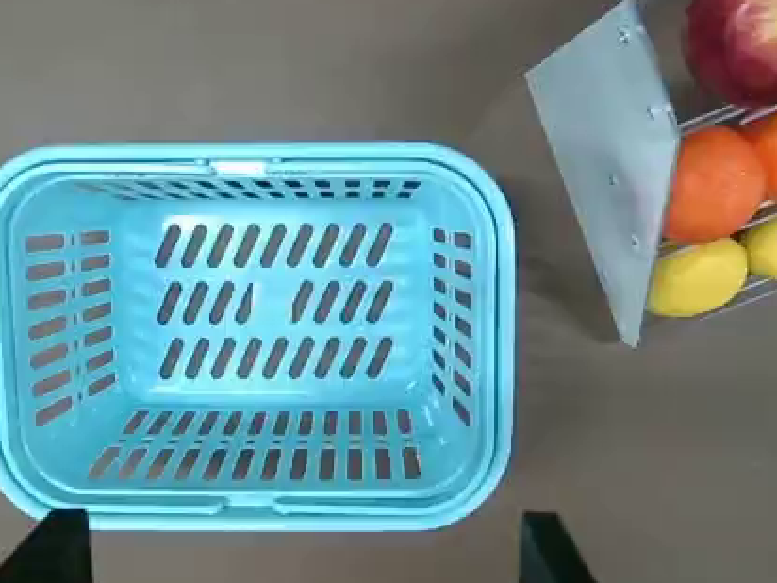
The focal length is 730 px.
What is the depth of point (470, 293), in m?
0.483
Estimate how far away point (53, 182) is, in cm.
43.8
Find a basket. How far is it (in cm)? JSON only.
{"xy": [242, 336], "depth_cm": 61.3}
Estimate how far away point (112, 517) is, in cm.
44.5
